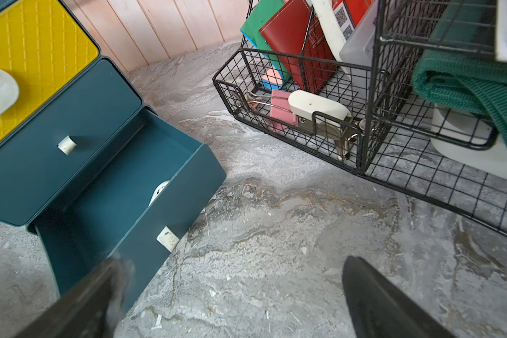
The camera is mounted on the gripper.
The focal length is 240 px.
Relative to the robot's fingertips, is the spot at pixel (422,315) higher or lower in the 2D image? Lower
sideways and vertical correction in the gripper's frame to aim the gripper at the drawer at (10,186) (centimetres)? Left: 22.7cm, down: 6.2cm
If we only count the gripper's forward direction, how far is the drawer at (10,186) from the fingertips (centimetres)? 12.6cm
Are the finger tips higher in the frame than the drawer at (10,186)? No
